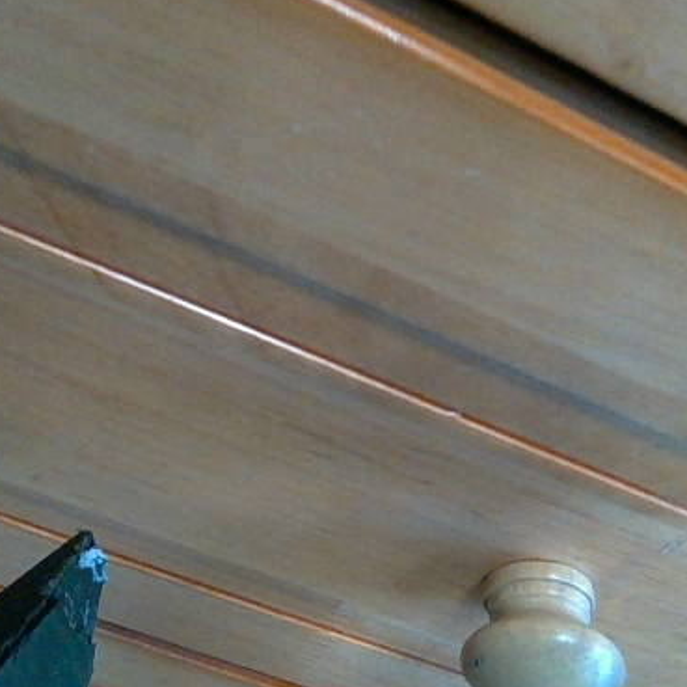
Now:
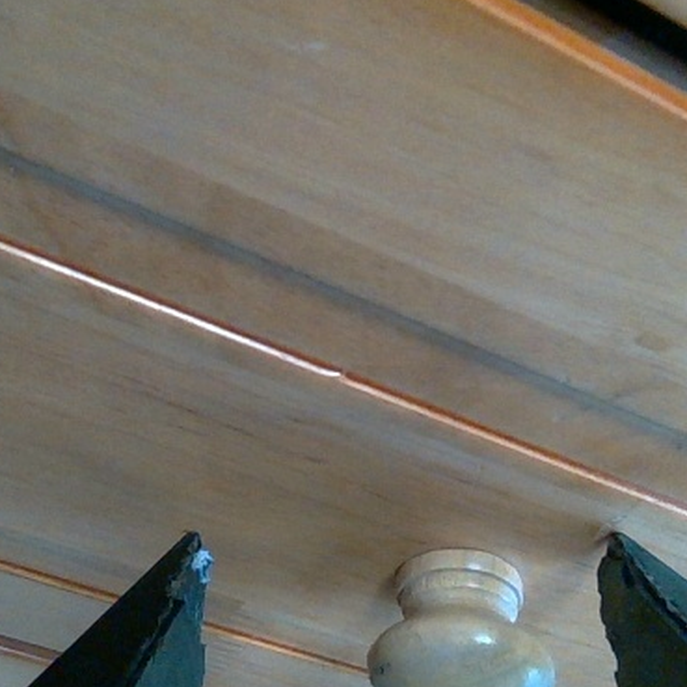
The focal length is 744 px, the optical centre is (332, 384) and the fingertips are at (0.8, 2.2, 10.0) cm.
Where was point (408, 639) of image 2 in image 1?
[501, 636]
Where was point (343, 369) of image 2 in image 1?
[459, 410]
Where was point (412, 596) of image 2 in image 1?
[499, 601]
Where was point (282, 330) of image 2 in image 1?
[411, 377]
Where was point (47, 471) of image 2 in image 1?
[192, 485]
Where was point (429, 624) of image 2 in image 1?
[519, 624]
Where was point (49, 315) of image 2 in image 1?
[219, 361]
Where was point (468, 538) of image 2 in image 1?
[550, 552]
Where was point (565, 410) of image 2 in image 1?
[643, 448]
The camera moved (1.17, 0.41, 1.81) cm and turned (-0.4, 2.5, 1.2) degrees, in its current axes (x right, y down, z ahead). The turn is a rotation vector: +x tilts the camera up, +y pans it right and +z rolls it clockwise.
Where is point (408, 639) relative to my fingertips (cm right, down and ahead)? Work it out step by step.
Same point in image 1: (501, 636)
Lens distortion: small
Without the rotation = (501, 636) rotated by (0.4, -2.5, -1.2) degrees = (472, 625)
Disparity in x = 472 - 408 = 64 px
Pixels from centre = 472 - 332 = 140 px
Depth = (focal length × move right - pixels from centre × move ahead) / disparity = (744 × 1.17 - 140 × 1.81) / 64 = (870.48 - 253.4) / 64 = 617.08 / 64 = 9.6 cm
Right of the camera = (x - centre x) × depth / focal length = (408 - 332) × 9.6 / 744 = 1.0 cm
Down from the camera = (y - centre y) × depth / focal length = (639 - 384) × 9.6 / 744 = 3.3 cm
Offset = (right, down, depth) - fingertips = (1.0, 3.3, 9.6) - (0.8, 2.2, 10.0) = (0.2, 1.1, -0.4) cm
Between the fingers? yes
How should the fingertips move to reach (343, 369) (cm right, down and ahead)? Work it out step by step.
Same point in image 1: (459, 410)
Lens distortion: small
Without the rotation = (459, 410) rotated by (0.4, -2.5, -1.2) degrees = (426, 402)
Disparity in x = 426 - 343 = 83 px
Pixels from centre = 426 - 332 = 94 px
Depth = (focal length × move right - pixels from centre × move ahead) / disparity = (744 × 1.17 - 94 × 1.81) / 83 = (870.48 - 170.14) / 83 = 700.34 / 83 = 8.4 cm
Right of the camera = (x - centre x) × depth / focal length = (343 - 332) × 8.4 / 744 = 0.1 cm
Down from the camera = (y - centre y) × depth / focal length = (369 - 384) × 8.4 / 744 = -0.2 cm
Offset = (right, down, depth) - fingertips = (0.1, -0.2, 8.4) - (0.8, 2.2, 10.0) = (-0.7, -2.4, -1.6) cm
Between the fingers? no
